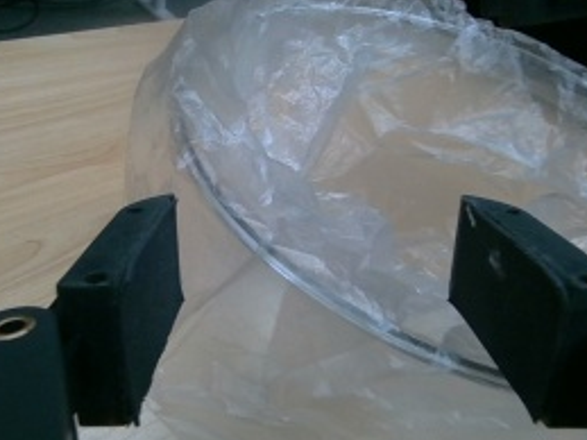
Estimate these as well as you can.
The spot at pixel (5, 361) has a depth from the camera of 57mm.
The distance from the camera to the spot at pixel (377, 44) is 206mm.
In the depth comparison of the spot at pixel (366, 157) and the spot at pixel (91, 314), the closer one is the spot at pixel (91, 314).
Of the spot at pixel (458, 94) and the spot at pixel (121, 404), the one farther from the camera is the spot at pixel (458, 94).
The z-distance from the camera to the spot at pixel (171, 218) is 94mm.
